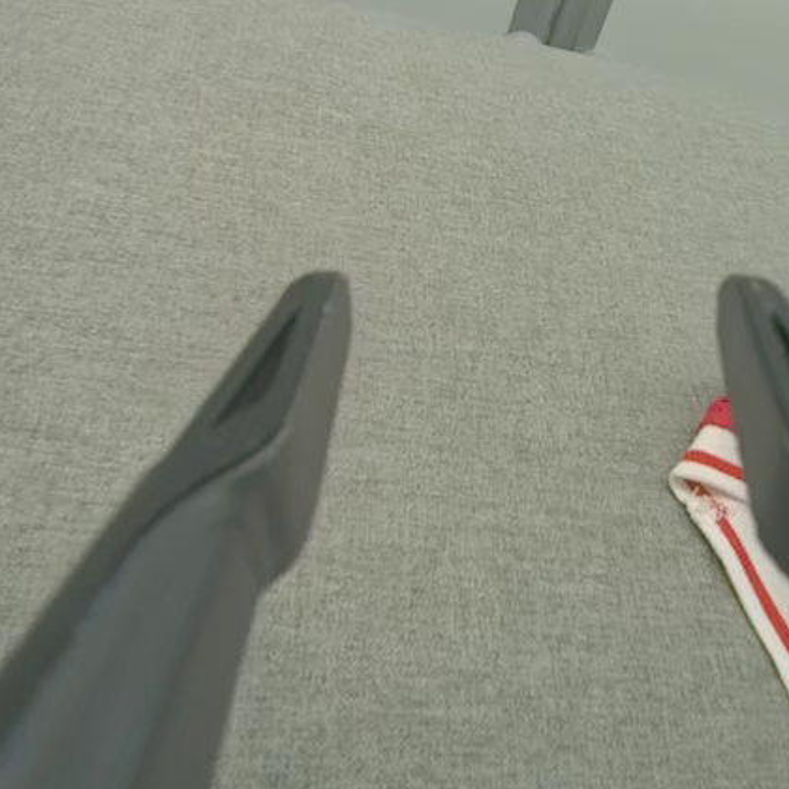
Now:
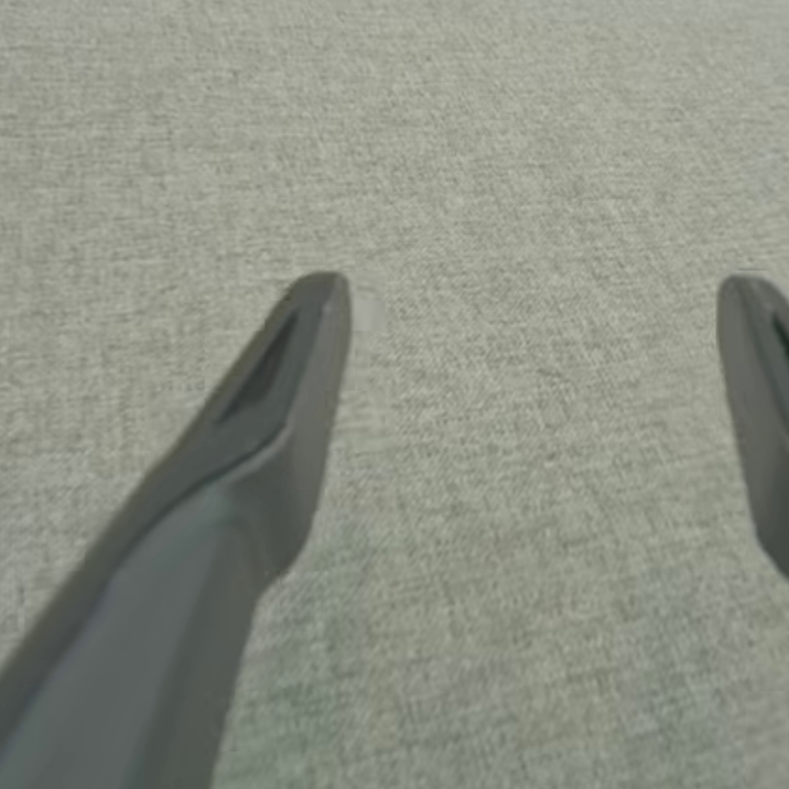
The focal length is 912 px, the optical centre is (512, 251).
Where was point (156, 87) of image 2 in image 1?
[584, 191]
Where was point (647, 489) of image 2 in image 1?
out of view
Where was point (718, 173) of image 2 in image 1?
out of view
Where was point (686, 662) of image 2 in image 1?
out of view
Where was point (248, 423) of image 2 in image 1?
on the gripper
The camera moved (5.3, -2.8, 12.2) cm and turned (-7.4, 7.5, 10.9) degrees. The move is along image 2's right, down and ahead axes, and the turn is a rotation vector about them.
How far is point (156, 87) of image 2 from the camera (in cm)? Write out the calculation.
In image 1: (584, 191)
Lens distortion: small
Without the rotation = (584, 191) rotated by (7.4, -7.5, -10.9) degrees = (441, 70)
Disparity in x = 441 - 156 = 285 px
Pixels from centre = 441 - 512 = -71 px
Depth = (focal length * move right - pixels from centre * move ahead) / disparity = (912 * 5.3 - (-71) * 12.2) / 285 = (4833.6 - (-866.2)) / 285 = 5699.8 / 285 = 20.0 cm
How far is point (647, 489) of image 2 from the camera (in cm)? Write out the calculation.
In image 1: out of view, so can't triangulate
Depth by eye ~ 15.0 cm
